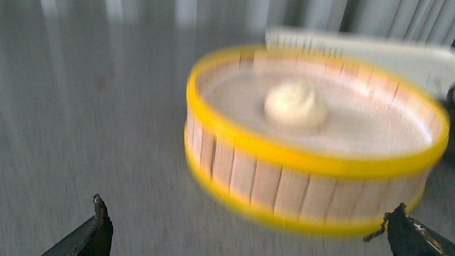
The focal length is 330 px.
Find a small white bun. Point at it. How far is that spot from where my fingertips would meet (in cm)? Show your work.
Where the fingertips would meet: pixel (246, 222), depth ≈ 10.2 cm
Small white bun: pixel (294, 104), depth ≈ 28.5 cm
Ahead = object depth - fingertip depth = 28.5 - 10.2 = 18.3 cm
Right of the fingertips ≈ 5.7 cm
Down from the fingertips ≈ -6.3 cm
Distance = √(ahead² + right² + down²) = √(18.3² + 5.7² + (-6.3)²) = 20.2 cm
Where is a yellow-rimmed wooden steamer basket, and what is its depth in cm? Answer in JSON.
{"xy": [295, 184], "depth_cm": 21.2}
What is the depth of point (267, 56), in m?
0.369
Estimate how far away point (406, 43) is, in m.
0.701
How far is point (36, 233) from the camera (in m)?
0.217
